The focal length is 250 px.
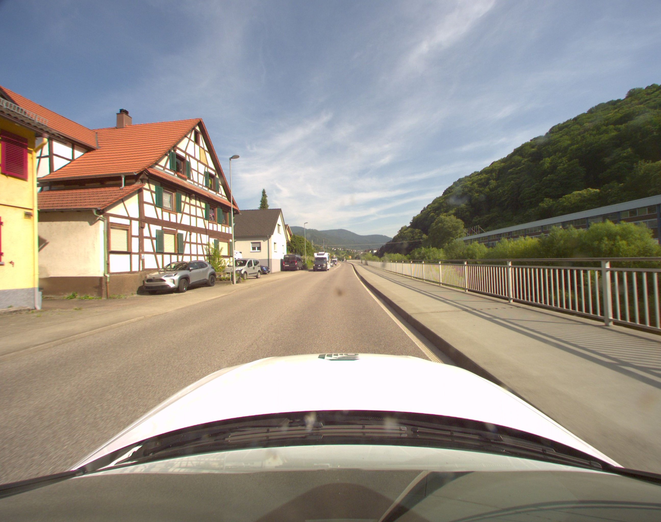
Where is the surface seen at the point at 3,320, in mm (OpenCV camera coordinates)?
(-8650, 1561, 6458)

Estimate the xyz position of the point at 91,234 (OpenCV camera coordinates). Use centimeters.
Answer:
(-1047, -108, 1064)

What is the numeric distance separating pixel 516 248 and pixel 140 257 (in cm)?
5189

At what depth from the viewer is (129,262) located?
11926mm

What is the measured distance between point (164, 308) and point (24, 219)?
15.6ft

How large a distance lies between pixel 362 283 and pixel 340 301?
25.0 feet

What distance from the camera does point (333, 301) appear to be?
928 centimetres

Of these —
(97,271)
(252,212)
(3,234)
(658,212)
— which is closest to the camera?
(3,234)

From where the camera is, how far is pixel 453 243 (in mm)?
68855

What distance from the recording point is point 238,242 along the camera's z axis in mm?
32415

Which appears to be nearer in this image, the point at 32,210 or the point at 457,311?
the point at 457,311

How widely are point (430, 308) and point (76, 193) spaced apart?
16.8 m

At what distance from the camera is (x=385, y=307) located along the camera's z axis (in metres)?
8.09

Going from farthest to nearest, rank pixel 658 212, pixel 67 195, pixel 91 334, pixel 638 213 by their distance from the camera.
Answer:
pixel 638 213
pixel 658 212
pixel 67 195
pixel 91 334

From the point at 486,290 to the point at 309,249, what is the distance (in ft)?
209

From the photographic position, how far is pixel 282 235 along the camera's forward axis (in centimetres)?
3840

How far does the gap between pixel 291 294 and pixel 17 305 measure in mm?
8429

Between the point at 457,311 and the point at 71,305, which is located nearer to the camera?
the point at 457,311

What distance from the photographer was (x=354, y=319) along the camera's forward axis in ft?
21.2

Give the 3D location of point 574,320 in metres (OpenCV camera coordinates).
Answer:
(4.65, 1.17, 4.80)

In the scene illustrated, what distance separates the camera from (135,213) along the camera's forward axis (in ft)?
40.2

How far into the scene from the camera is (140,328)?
5867 millimetres

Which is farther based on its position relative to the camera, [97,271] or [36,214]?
[97,271]
